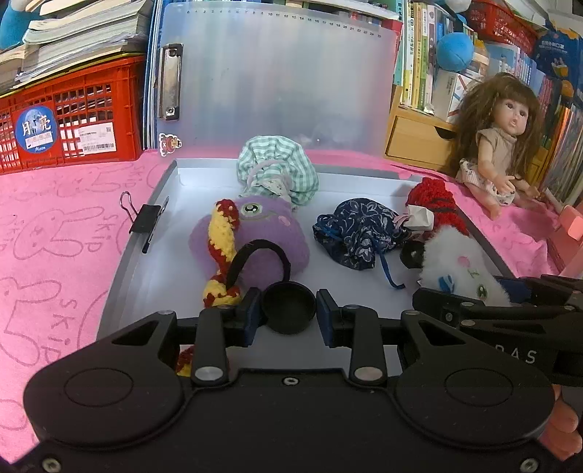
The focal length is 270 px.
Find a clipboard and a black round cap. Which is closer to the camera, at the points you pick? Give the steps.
Clipboard: pixel (277, 80), depth ≈ 31.6 cm
Black round cap: pixel (289, 307), depth ≈ 15.4 cm
Compare the depths: 15.4 < 31.6
Closer: black round cap
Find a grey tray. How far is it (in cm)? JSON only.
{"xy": [139, 262], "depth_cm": 16.6}
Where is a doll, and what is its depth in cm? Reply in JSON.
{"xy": [499, 138], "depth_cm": 33.1}
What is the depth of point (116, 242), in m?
0.20
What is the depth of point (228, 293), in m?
0.14
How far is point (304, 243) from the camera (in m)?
0.18
